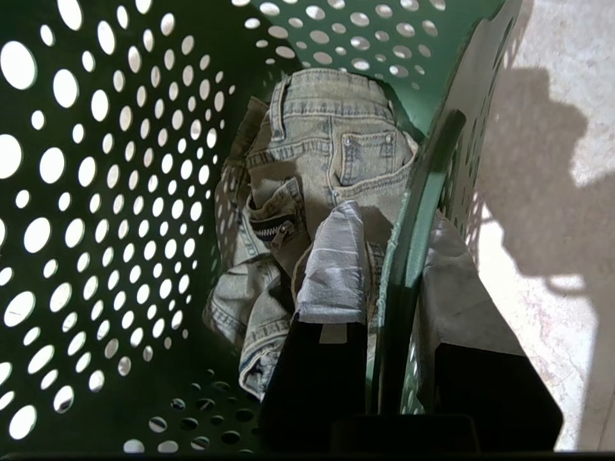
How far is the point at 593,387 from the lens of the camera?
468mm

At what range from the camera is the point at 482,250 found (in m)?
0.494

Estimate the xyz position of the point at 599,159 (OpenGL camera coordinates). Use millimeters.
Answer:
(333, 82, -434)

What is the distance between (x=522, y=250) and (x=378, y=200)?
271mm

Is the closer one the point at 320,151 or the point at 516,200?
the point at 320,151

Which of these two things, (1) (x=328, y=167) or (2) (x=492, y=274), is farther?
(2) (x=492, y=274)

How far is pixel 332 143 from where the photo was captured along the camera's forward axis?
1.032 ft

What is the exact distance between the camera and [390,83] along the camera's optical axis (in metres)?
0.320

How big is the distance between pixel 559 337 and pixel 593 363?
5.0 centimetres

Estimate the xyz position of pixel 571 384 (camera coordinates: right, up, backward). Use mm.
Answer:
(328, -192, -476)

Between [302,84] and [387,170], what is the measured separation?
0.091 meters

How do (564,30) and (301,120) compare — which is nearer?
(301,120)

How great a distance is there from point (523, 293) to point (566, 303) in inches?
1.99

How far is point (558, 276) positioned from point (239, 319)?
14.78 inches

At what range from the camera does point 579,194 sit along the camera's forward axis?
44.7 cm

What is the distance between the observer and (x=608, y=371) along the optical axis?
0.459 metres

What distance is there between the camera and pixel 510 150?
467 mm

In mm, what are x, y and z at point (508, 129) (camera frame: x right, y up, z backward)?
(238, 121, -465)

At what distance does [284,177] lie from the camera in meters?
0.338

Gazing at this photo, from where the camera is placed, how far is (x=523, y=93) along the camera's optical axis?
0.454 meters
